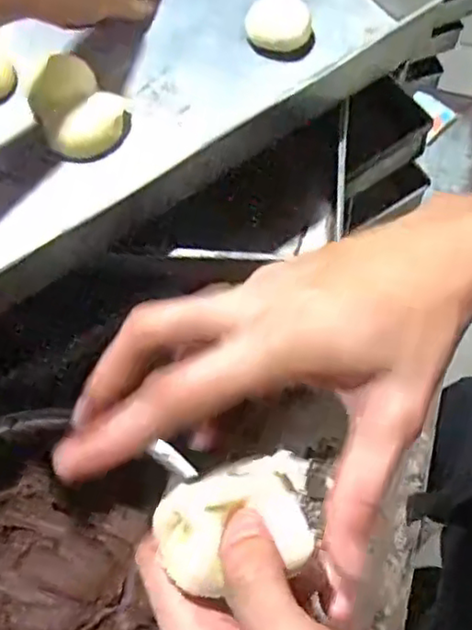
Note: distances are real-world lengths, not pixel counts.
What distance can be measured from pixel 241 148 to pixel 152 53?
0.414 ft

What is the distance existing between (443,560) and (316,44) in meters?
0.523

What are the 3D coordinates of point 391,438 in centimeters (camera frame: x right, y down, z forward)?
(6.3, 4.9, 25.7)

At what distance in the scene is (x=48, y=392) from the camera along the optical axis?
0.609 metres

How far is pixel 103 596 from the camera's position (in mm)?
602

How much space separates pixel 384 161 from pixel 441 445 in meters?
0.298

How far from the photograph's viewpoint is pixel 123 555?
0.609 metres

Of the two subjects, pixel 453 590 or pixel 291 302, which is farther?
pixel 453 590

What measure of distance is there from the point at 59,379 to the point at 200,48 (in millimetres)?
318

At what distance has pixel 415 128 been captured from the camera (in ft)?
1.946

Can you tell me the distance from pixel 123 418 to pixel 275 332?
6.6cm

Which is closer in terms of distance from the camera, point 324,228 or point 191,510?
point 191,510

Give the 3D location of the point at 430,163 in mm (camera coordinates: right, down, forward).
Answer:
(273, -213, 875)

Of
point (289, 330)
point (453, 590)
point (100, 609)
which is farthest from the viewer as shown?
point (453, 590)

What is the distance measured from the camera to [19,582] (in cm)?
63.0

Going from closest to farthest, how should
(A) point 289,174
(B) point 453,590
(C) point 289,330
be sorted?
(C) point 289,330
(A) point 289,174
(B) point 453,590

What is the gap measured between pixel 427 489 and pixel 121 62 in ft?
1.698

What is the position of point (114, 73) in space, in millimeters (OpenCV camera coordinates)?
(-110, -223, 601)

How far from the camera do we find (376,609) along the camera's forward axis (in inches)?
26.31

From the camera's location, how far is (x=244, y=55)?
0.560m

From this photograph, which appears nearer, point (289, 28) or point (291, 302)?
point (291, 302)

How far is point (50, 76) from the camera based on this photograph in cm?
55.9

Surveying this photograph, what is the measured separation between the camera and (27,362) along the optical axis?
0.585 meters
